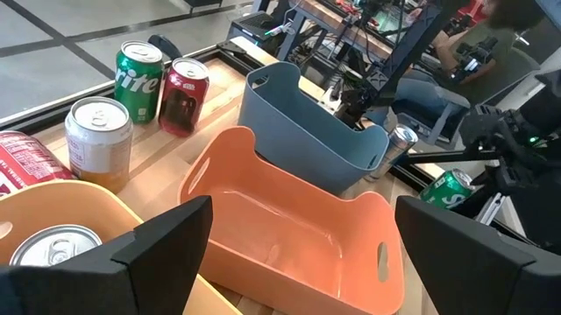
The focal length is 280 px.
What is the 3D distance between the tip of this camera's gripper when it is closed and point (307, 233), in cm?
37.4

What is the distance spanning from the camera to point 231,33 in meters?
1.735

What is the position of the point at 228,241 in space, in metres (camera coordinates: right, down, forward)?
(-0.076, 0.115, 0.401)

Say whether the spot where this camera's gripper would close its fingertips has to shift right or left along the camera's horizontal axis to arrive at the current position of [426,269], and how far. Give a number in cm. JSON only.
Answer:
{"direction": "right", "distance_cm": 3.5}

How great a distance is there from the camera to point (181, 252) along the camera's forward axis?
0.081 metres

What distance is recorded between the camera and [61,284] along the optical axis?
42mm

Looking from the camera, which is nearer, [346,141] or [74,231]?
[74,231]

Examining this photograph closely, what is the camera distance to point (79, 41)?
1.845 meters

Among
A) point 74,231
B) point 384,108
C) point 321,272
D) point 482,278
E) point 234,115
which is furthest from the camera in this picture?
point 384,108

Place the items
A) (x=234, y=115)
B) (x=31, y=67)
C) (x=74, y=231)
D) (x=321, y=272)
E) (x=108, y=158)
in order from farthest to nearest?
1. (x=31, y=67)
2. (x=234, y=115)
3. (x=321, y=272)
4. (x=108, y=158)
5. (x=74, y=231)

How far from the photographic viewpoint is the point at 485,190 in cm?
63.8

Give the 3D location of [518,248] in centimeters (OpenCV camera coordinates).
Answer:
(5.5, 2.1, 6.5)

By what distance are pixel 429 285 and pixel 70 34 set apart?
2441mm

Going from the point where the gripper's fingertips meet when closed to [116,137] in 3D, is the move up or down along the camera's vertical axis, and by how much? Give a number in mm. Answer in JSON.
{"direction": "up", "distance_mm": 43}

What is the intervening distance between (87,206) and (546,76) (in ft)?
1.960

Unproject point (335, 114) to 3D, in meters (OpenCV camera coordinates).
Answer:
(0.130, -0.113, 0.702)

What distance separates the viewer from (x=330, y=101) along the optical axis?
0.798m

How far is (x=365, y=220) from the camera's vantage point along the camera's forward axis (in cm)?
42.9

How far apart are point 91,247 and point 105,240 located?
67mm

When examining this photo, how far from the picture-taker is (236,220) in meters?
0.429

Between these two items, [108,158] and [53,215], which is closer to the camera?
[53,215]

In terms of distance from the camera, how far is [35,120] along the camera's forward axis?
38.9 centimetres

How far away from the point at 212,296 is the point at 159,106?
0.360 m

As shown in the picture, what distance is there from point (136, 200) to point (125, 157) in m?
0.073

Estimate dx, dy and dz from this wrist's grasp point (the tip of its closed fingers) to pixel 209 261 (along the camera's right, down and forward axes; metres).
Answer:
(-0.087, 0.087, 0.188)

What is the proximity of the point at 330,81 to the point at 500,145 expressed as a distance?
2071 mm

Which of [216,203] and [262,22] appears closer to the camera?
[216,203]
